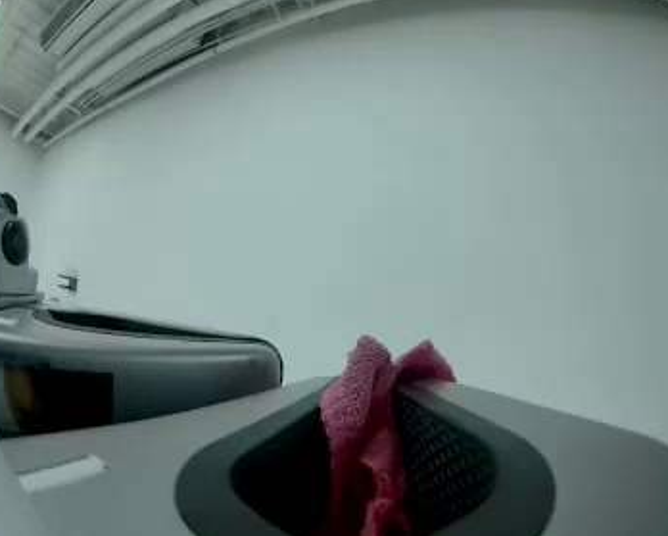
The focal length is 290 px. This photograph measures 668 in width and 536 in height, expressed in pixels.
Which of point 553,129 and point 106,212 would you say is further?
point 106,212

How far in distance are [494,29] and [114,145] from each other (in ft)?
8.654

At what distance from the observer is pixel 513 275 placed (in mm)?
780

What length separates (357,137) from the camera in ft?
3.502

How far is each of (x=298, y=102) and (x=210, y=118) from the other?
58.3 cm

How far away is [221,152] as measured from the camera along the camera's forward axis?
1347 mm

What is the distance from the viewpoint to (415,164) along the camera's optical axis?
958mm

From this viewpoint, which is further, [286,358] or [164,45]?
[164,45]

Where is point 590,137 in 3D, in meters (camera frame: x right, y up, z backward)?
(0.903, 0.445, -0.711)

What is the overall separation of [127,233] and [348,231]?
54.85 inches

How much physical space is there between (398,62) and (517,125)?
608 millimetres

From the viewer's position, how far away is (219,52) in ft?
4.825

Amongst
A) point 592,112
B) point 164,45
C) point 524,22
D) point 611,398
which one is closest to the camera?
point 611,398

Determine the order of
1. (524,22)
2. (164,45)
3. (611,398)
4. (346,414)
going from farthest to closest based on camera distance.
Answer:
(164,45)
(524,22)
(611,398)
(346,414)

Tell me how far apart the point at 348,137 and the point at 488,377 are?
100.4 centimetres

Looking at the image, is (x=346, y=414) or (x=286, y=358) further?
(x=286, y=358)

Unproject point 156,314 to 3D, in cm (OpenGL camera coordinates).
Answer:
(-87.3, -24.0, -133.8)

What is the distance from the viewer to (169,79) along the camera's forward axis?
174.8 centimetres

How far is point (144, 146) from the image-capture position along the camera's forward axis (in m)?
1.660

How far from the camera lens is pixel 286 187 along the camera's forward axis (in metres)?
1.155

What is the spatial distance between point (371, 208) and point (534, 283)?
0.599m

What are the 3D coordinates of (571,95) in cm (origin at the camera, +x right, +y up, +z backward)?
(89.5, 64.4, -74.9)

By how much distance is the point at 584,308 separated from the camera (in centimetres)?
67.8
